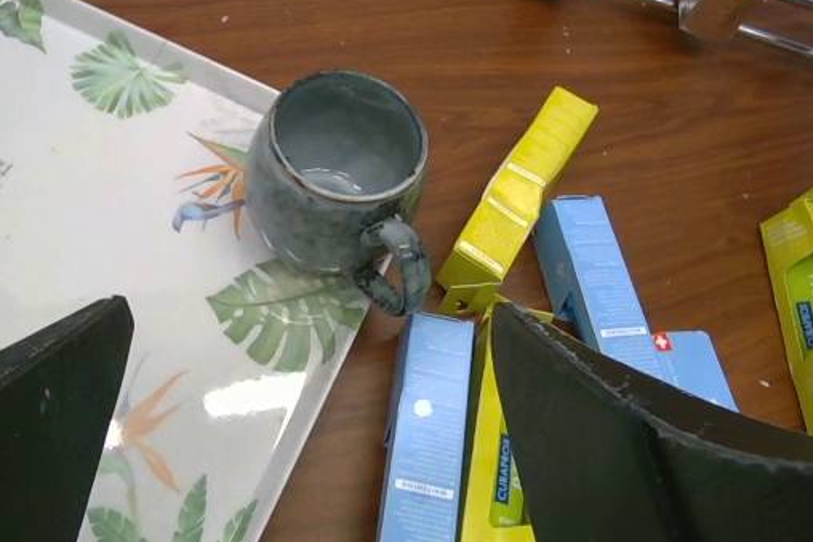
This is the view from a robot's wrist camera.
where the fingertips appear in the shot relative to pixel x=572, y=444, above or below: above
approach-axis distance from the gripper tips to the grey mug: 7.5 inches
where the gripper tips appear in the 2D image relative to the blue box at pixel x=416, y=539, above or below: above
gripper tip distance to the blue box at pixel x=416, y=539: 6.8 inches
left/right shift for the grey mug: right 0.2 inches
